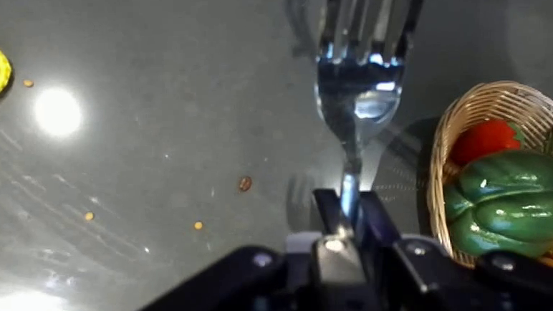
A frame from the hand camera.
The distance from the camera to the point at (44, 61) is 39.6 cm.
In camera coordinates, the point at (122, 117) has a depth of 39.9 cm.
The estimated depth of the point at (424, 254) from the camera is 12.6 cm.
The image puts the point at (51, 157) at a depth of 37.5 cm.
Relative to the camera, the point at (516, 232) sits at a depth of 37.4 cm.
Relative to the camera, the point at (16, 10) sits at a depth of 40.2 cm.
